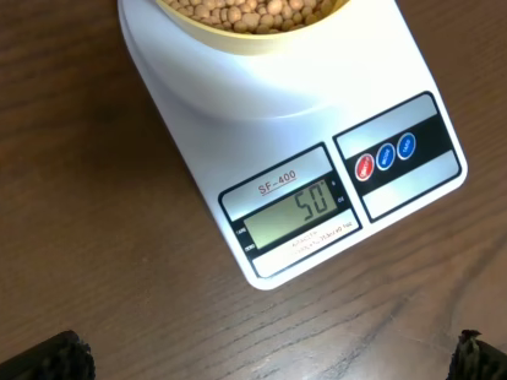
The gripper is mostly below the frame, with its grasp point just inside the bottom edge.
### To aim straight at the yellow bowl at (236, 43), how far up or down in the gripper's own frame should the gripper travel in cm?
6.5 up

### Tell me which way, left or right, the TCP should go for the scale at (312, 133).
right

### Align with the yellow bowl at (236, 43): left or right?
left

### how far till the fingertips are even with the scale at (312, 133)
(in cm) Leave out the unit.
15.2

